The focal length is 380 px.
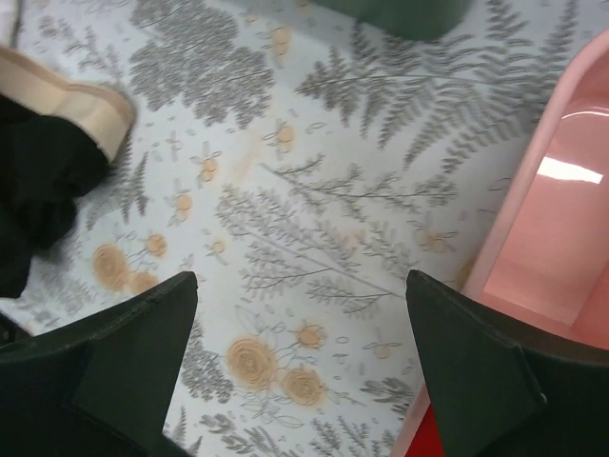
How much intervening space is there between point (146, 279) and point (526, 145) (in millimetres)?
277

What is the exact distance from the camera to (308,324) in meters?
0.250

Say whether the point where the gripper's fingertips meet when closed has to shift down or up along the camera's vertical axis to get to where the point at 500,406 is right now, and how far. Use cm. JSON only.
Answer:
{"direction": "down", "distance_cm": 1.8}

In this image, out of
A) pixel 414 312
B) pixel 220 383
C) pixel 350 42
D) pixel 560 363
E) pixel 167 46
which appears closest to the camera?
pixel 560 363

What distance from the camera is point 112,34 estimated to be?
278mm

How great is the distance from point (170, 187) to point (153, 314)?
18.9 cm

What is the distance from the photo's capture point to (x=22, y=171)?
259 mm

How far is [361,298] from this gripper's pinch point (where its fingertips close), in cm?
9.5

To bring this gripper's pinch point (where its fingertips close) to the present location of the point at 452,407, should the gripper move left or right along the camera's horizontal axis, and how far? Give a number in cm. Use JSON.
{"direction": "right", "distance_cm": 4.3}

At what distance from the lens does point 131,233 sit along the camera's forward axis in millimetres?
297

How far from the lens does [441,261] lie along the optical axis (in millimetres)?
213

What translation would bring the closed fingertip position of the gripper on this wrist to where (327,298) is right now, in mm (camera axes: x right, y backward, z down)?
(16, -93, 23)

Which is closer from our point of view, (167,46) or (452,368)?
(452,368)

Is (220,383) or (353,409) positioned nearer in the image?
(353,409)

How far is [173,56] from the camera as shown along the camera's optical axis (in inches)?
10.26

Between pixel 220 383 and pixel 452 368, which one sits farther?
pixel 220 383

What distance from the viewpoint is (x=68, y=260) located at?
0.330 m

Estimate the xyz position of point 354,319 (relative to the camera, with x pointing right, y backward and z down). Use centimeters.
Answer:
(3.2, -23.8, 5.5)

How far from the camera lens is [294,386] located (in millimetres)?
261

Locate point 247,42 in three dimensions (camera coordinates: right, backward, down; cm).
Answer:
(-3.7, -23.9, -12.2)

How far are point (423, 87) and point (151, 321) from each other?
0.180 m

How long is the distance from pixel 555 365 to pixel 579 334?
0.534ft

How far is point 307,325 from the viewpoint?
0.822ft

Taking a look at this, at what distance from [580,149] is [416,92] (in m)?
0.086

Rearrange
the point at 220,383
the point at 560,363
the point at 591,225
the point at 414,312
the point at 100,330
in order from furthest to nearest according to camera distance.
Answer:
the point at 220,383 > the point at 591,225 > the point at 414,312 > the point at 100,330 > the point at 560,363

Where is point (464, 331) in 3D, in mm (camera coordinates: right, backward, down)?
(41, -95, 25)

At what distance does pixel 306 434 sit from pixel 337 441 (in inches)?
0.89
